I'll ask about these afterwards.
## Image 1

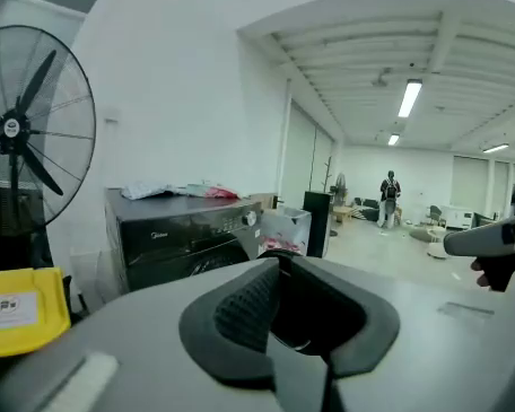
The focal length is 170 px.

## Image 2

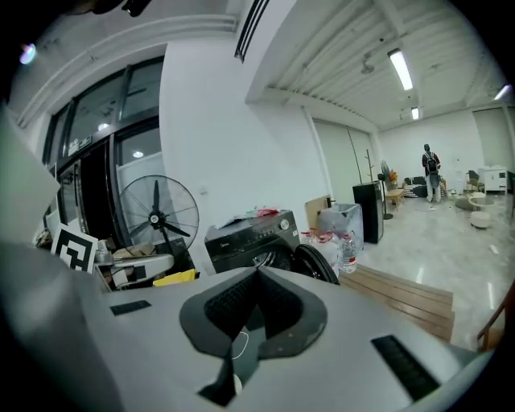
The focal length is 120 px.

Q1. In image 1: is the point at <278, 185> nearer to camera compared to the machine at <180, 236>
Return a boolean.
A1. False

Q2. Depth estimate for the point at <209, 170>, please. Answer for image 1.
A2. Approx. 1.40m.

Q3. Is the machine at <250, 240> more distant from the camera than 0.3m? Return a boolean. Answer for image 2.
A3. True

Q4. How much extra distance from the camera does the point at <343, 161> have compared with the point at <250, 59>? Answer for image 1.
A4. Approx. 3.95m.

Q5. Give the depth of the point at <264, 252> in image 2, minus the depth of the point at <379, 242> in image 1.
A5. -2.30m.

